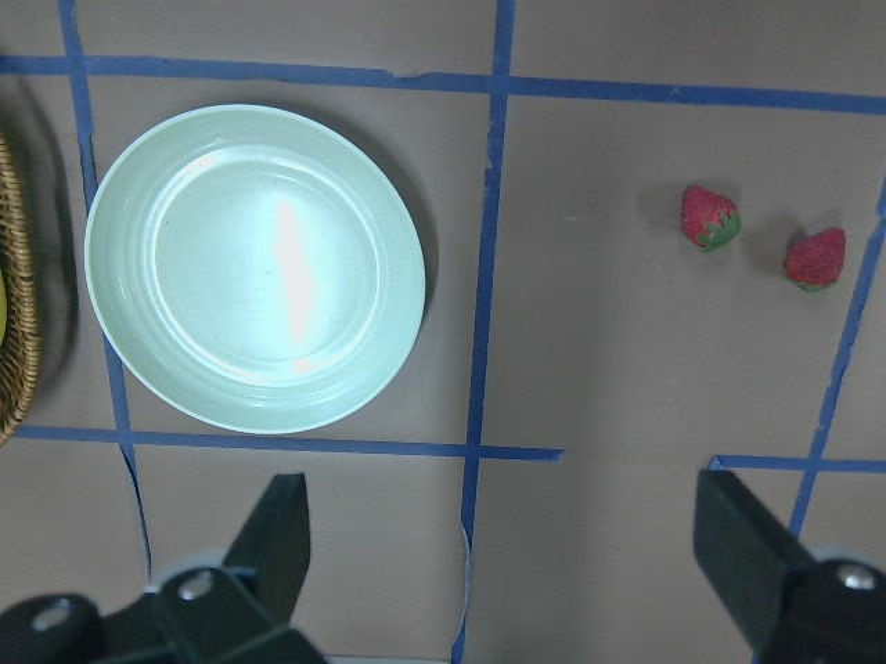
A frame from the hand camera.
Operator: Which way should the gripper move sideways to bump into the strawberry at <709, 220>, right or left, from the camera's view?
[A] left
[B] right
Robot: B
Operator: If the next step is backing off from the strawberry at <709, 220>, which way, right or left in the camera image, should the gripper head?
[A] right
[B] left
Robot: B
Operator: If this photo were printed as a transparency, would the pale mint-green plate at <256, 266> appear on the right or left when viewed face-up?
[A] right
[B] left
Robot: B
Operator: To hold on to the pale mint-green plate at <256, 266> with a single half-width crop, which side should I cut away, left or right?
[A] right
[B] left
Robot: A
